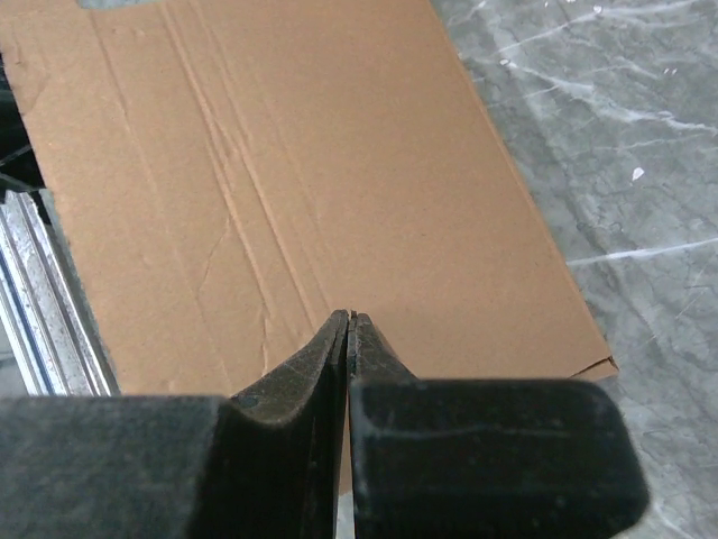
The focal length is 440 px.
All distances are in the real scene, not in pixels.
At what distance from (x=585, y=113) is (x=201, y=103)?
163 mm

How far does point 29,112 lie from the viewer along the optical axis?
0.519 ft

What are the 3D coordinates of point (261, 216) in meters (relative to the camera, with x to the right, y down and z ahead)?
(-0.039, -0.018, 0.162)

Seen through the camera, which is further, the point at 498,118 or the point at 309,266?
the point at 498,118

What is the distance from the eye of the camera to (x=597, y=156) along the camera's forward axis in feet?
0.634

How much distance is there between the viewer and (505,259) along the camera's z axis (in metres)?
0.166

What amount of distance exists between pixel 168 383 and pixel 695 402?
206 millimetres

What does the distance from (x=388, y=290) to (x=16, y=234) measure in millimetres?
366

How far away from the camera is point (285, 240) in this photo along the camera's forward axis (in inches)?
6.37

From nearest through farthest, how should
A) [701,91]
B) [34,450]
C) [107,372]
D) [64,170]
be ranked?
1. [34,450]
2. [64,170]
3. [701,91]
4. [107,372]

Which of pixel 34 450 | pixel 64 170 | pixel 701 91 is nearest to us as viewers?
pixel 34 450

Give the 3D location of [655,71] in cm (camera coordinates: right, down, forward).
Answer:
(12.1, -8.2, 18.4)

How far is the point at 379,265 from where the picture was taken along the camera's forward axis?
0.535 ft

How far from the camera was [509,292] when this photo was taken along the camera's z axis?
0.164 metres

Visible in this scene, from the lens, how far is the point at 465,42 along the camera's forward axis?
214mm

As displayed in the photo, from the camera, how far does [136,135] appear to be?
162 mm

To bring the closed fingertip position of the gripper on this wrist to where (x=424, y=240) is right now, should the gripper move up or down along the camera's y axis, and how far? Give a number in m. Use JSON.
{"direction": "up", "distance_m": 0.026}

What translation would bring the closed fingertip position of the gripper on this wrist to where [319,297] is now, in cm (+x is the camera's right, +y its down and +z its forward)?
(-1.4, -0.6, 0.9)

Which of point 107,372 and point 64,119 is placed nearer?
point 64,119

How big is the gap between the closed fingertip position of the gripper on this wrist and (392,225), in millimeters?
38

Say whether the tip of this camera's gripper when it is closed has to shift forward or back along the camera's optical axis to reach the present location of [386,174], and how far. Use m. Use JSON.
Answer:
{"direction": "forward", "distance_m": 0.021}

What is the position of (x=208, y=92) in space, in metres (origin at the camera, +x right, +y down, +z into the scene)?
(-0.062, -0.067, 0.170)

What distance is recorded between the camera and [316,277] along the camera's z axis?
6.32 inches

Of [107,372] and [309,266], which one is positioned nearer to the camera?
[309,266]

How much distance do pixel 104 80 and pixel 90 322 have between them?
9.03 inches

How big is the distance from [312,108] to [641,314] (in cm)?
16.3

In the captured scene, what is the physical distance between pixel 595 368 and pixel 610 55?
5.28 inches
